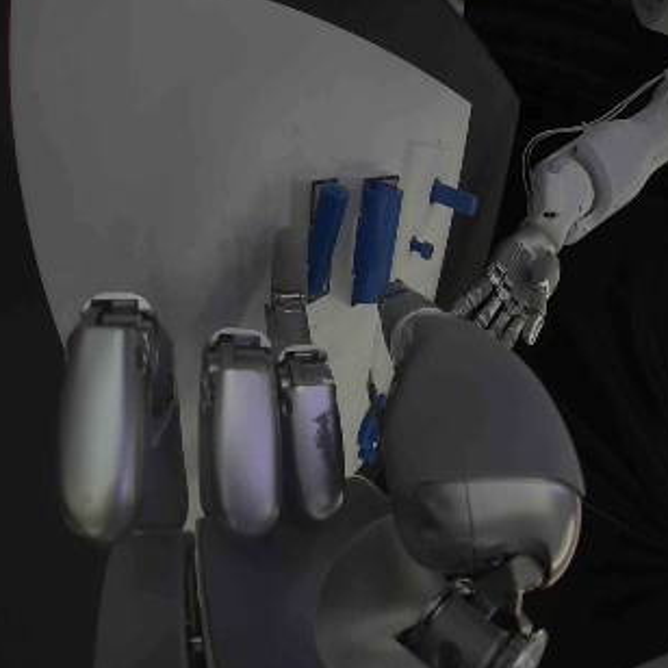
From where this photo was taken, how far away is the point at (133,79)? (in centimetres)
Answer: ~7cm
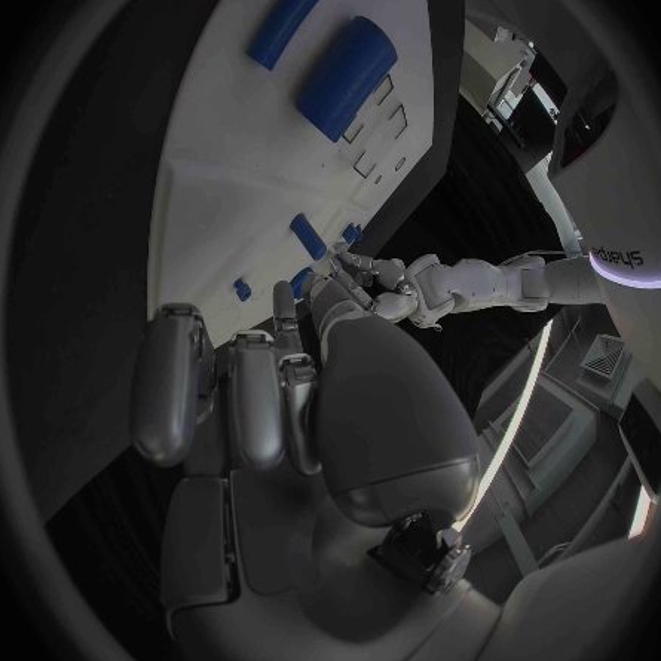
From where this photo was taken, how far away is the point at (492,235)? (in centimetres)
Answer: ~109cm
